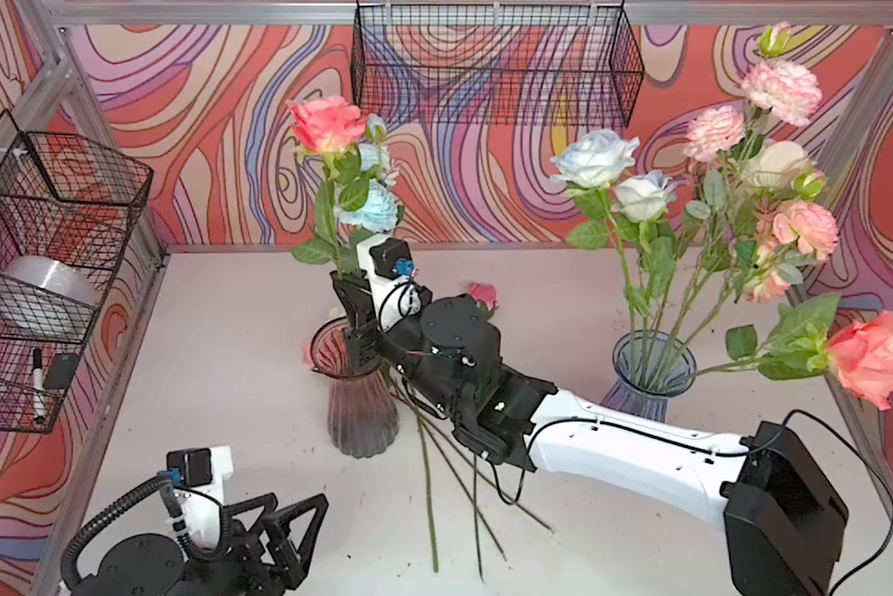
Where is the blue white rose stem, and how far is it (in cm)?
(640, 202), 74.4 cm
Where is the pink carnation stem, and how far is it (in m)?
(728, 137), 0.699 m
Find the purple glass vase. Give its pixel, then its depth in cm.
(651, 365), 84.5 cm
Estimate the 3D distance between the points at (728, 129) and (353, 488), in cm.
65.9
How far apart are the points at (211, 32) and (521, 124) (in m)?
0.49
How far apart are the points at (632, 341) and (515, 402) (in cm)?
27.2
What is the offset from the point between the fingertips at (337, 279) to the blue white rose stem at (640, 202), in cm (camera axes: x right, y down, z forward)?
34.0, -8.7, 0.3
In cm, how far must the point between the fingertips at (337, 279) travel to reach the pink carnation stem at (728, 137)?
44.7
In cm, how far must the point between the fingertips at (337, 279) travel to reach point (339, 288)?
1.8
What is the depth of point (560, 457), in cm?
58.2
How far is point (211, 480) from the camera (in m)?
0.57
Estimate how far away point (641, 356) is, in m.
0.84
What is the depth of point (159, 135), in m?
1.09
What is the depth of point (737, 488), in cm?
48.0
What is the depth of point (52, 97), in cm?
89.0
